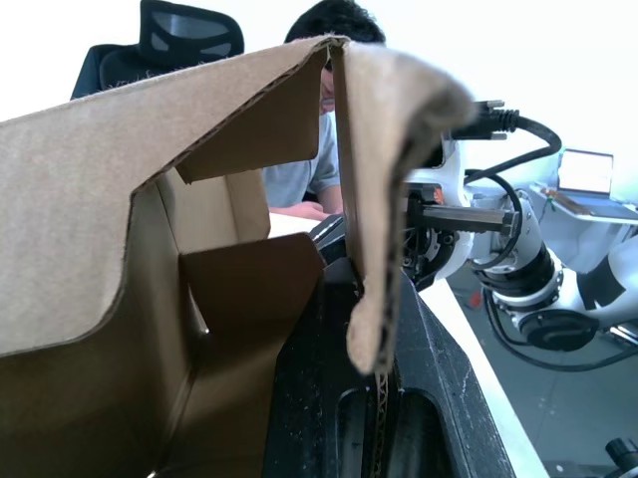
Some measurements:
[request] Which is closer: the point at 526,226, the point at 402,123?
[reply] The point at 402,123.
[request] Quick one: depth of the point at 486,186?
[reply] 29.2 cm.
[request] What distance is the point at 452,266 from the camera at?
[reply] 22.5 cm.
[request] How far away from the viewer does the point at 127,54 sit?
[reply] 88.2 cm.
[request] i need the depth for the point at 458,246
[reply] 22.0 cm.
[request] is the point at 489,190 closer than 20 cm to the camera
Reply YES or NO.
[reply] NO.
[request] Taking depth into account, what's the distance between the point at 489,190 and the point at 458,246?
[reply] 9.6 cm.
